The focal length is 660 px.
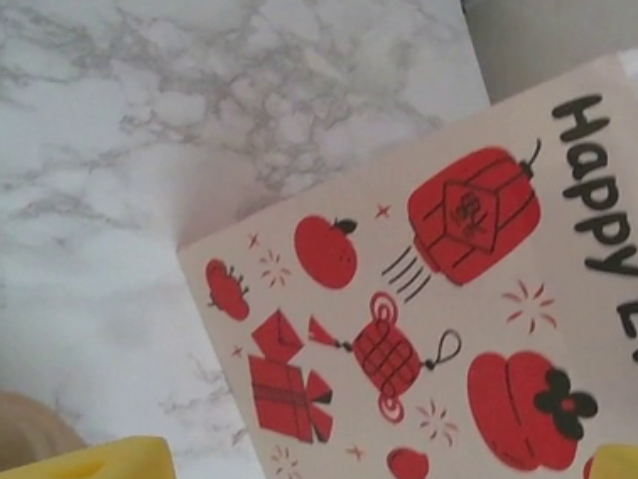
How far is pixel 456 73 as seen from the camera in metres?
0.679

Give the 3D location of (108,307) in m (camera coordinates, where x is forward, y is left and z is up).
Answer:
(0.360, 0.111, -0.037)

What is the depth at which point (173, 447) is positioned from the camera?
1.182 ft

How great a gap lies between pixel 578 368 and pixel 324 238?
0.131 metres

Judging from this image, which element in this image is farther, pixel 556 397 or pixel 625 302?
pixel 556 397

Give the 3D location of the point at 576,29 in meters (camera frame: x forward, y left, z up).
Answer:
(0.712, -0.283, 0.231)

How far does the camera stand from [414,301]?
0.952ft

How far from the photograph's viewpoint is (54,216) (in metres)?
0.355

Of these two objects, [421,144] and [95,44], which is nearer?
[421,144]

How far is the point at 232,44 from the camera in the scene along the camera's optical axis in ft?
1.557

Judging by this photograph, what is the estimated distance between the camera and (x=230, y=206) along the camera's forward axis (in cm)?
43.3

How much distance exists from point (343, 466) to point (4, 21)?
0.296 m

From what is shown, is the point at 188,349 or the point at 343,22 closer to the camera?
the point at 188,349

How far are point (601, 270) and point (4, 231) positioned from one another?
27.6cm

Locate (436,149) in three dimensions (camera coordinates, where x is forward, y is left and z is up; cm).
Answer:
(26.8, -4.8, 3.7)

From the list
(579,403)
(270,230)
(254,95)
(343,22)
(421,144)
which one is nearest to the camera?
(579,403)

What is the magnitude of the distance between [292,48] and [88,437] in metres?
0.320

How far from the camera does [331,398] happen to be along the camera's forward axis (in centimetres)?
34.0

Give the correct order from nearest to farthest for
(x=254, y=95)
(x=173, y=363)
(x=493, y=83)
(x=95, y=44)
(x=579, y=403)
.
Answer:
(x=579, y=403)
(x=173, y=363)
(x=95, y=44)
(x=254, y=95)
(x=493, y=83)

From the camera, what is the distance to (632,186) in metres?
0.220

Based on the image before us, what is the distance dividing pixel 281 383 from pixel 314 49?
0.286 meters

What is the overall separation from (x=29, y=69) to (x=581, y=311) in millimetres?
306

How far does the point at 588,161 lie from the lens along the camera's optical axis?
0.228 meters
